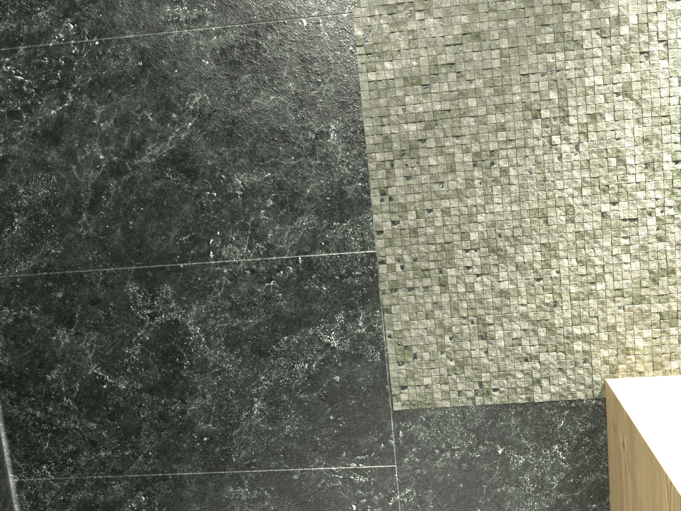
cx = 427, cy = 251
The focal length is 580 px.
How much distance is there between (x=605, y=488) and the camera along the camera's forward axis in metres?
1.44

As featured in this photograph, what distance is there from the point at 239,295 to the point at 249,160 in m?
0.33

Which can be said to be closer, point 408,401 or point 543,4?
point 543,4

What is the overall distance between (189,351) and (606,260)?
1053 mm

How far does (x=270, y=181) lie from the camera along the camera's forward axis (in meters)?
1.40

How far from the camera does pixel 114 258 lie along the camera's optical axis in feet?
4.76

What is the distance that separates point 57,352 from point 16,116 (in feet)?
1.96

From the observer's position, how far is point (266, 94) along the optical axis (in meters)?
1.37

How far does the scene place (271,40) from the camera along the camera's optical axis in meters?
1.35

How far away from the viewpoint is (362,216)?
1.39 meters

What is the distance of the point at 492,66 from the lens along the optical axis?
1320 millimetres

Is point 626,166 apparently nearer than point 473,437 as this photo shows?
Yes

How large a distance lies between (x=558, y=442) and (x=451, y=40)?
3.26 ft

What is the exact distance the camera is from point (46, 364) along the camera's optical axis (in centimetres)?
150

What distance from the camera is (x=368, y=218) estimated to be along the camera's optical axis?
54.7 inches

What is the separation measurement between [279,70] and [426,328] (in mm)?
703

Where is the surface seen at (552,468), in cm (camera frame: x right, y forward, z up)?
(31, 144, -54)

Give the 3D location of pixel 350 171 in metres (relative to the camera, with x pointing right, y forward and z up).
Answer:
(-0.18, 1.38, 0.19)

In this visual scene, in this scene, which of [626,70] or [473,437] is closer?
[626,70]

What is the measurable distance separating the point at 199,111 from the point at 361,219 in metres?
0.46

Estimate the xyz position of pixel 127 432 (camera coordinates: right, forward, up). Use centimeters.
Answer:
(-78, 151, -47)
